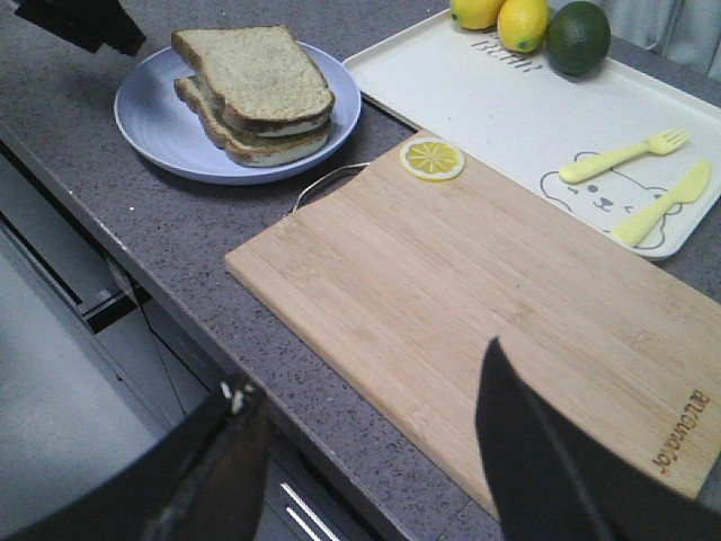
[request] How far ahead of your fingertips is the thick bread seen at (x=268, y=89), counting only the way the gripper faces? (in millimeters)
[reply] About 412 millimeters.
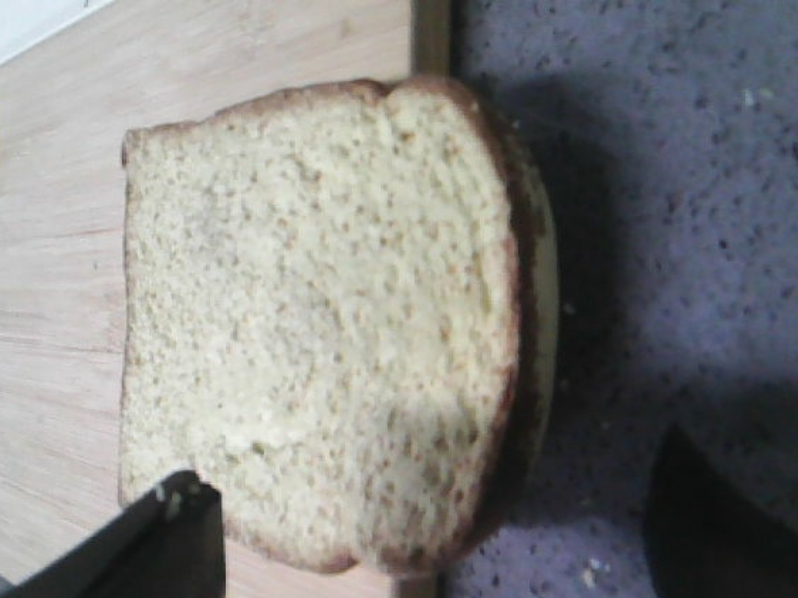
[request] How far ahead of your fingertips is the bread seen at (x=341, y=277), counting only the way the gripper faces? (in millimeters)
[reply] About 55 millimeters.
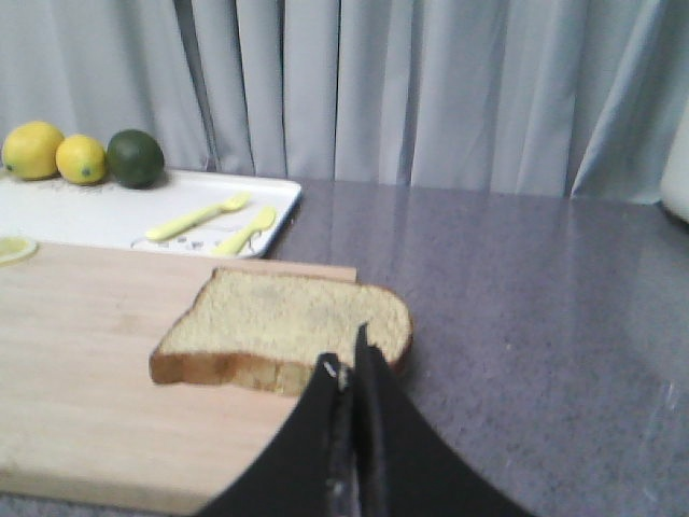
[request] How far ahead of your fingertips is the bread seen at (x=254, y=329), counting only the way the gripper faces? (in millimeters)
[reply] About 179 millimeters.
